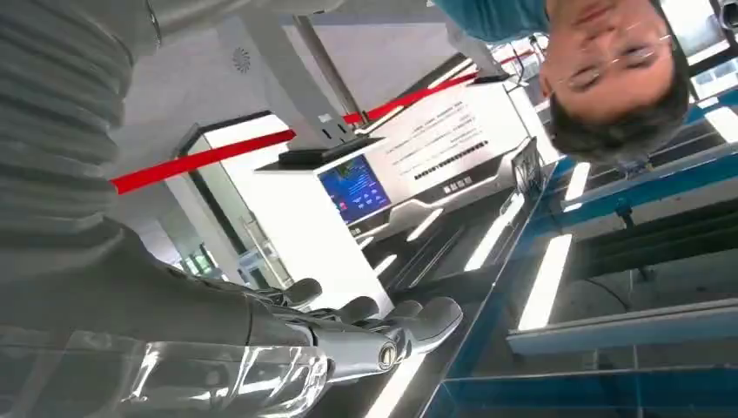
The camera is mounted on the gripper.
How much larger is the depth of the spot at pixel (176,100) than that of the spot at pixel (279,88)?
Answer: 1.21 m.
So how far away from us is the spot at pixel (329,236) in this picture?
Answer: 3.69 m.
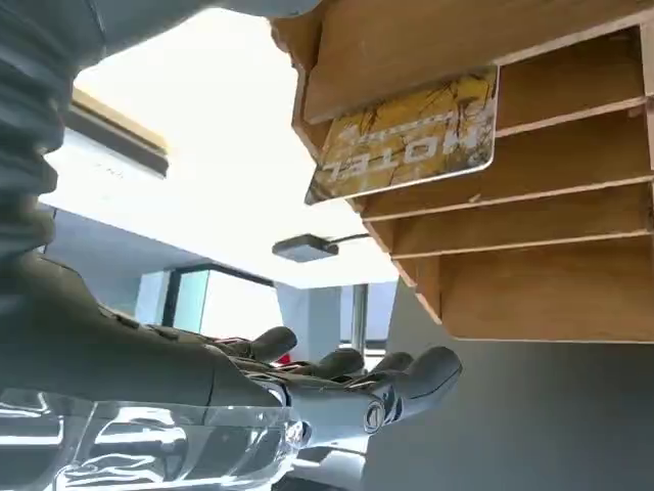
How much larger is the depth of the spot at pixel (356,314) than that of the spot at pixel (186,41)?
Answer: 1.95 m.
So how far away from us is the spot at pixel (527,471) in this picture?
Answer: 0.24 m.
